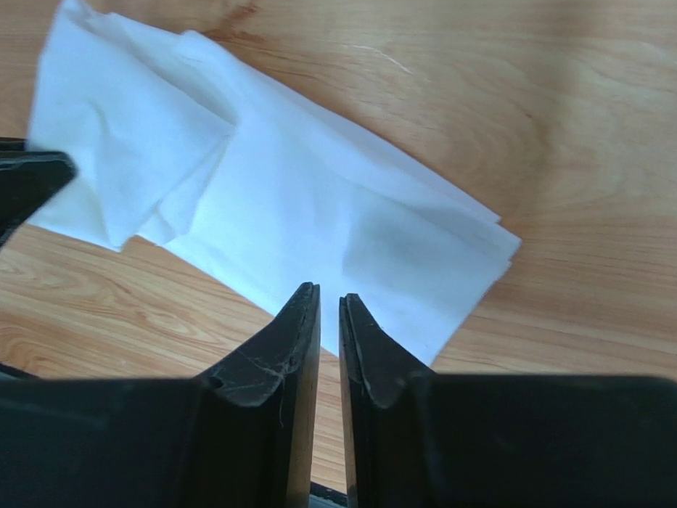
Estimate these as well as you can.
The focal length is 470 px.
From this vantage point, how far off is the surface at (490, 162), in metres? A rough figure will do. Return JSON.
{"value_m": 0.14}

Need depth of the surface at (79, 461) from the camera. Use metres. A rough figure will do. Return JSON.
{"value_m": 0.03}

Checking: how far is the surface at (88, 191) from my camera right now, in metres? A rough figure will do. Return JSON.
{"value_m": 0.16}

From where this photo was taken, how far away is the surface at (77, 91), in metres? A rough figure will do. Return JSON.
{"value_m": 0.15}

